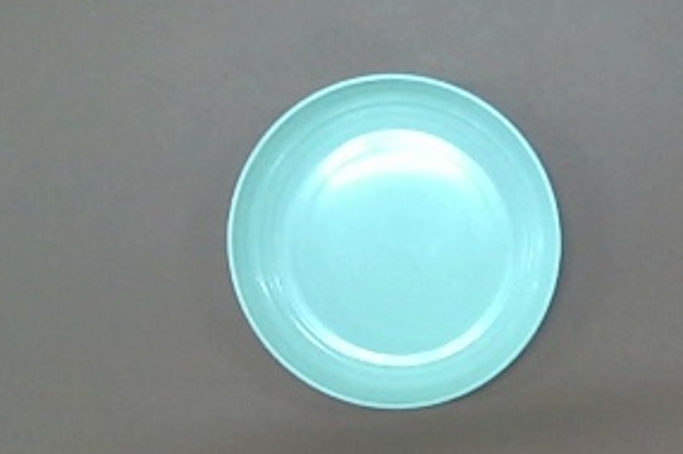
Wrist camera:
Check whether the width of the green plate at <395, 230> is under 4 inches. Yes or no?
no
Please tell me the depth of the green plate at <395, 230> as seen from the camera. (in inches) Don't use digits.
twenty-two inches
